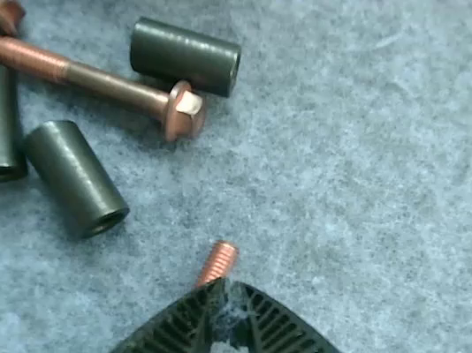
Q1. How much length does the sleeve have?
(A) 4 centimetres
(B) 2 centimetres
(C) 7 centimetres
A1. (A)

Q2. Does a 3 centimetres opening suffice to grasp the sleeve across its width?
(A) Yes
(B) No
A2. (A)

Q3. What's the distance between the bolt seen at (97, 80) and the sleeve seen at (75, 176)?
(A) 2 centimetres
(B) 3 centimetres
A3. (B)

